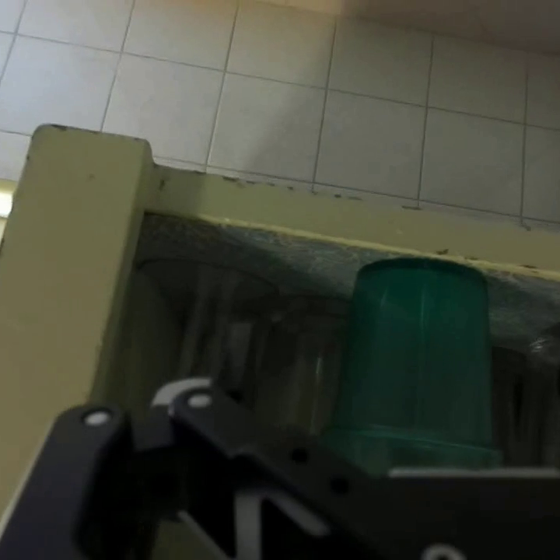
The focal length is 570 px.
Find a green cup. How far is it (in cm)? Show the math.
Location: (421, 351)
Endpoints: (341, 367), (491, 361)
Size in the image = √((491 − 341)² + (367 − 361)²) = 150 px
Actual size ≈ 6.8 cm
Distance = focal length × actual size / size in the image = 570 × 6.8 / 150 = 25.8 cm
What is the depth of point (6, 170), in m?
0.55
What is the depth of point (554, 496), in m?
0.09
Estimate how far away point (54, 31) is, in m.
0.59
